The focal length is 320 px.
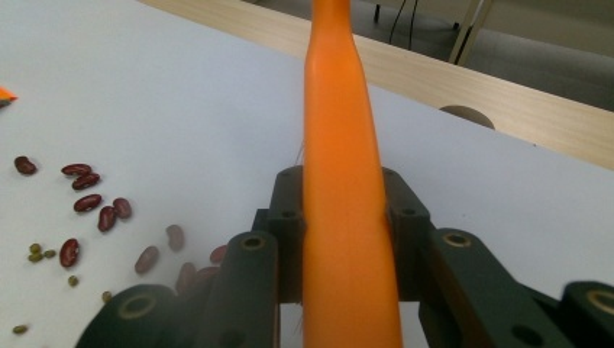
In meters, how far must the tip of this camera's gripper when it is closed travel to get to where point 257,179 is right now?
0.095

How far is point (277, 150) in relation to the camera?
0.213 m

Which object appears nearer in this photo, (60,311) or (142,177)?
(60,311)

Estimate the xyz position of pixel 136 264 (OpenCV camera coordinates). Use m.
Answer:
(-0.088, 0.047, 0.162)

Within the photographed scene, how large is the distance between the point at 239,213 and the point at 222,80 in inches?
5.20

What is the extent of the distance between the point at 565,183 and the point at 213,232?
0.714 ft

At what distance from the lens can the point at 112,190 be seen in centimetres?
19.3

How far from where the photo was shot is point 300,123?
0.229m

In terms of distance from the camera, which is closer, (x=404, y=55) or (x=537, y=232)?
(x=537, y=232)

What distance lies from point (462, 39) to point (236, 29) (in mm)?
1136

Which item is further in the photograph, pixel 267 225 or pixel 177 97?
pixel 177 97

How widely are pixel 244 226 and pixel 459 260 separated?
13.4 centimetres

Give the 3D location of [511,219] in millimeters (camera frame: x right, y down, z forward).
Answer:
(119, 27, 181)

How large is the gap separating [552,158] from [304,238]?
0.698 feet

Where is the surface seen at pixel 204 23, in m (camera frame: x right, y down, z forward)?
(-0.116, -0.170, 0.358)

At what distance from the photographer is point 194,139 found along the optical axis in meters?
0.220

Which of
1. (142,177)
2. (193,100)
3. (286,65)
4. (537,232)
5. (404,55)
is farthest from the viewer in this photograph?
(404,55)

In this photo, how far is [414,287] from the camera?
0.077 m

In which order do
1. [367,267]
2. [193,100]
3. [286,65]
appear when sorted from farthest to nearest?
[286,65] > [193,100] > [367,267]

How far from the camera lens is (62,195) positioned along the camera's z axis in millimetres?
191

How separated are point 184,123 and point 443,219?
186 mm

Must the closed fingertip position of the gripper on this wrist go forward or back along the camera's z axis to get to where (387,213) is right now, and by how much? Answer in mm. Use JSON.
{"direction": "back", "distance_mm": 34}

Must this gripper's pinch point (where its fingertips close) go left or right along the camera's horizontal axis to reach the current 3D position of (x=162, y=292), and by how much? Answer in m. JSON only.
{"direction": "left", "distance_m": 0.037}

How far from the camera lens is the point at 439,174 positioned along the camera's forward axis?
201mm

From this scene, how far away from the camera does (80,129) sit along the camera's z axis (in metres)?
0.227

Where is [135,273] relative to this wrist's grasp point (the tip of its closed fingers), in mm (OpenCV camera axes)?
(-97, 45, 48)

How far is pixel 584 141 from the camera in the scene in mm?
245
